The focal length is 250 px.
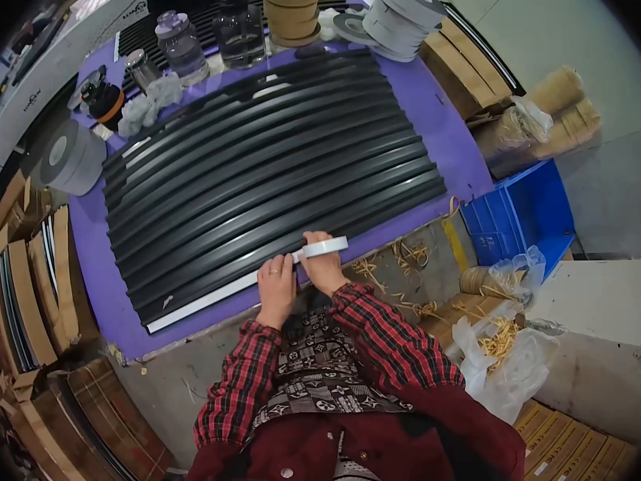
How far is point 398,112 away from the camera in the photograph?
0.549 metres

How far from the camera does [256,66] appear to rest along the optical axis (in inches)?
20.87

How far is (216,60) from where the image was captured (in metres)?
0.538

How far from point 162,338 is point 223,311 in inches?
7.00

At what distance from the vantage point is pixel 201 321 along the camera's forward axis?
477mm

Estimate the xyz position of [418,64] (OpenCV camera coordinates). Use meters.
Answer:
(0.308, -0.564, 0.588)

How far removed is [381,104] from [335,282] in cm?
45.4

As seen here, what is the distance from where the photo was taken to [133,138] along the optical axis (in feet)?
1.555

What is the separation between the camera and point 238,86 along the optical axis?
20.21 inches

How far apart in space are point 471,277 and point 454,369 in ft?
3.922

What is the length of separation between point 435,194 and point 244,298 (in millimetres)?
509

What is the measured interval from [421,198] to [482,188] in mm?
247

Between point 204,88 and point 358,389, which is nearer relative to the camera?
point 358,389

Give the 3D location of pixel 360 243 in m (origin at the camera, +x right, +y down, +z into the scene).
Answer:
(0.086, 0.006, 0.525)

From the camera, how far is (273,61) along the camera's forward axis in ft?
1.739

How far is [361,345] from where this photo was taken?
0.383m

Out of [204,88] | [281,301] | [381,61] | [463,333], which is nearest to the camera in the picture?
[281,301]

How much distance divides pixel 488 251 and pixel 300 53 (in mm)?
1431

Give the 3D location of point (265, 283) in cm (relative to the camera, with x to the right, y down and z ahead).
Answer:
(-10.4, 7.9, 45.1)

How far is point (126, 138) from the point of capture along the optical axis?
0.473 meters

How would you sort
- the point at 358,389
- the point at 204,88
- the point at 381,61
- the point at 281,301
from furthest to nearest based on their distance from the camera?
the point at 381,61 → the point at 204,88 → the point at 281,301 → the point at 358,389

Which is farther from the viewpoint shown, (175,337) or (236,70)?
(236,70)

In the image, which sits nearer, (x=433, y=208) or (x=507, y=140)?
(x=433, y=208)
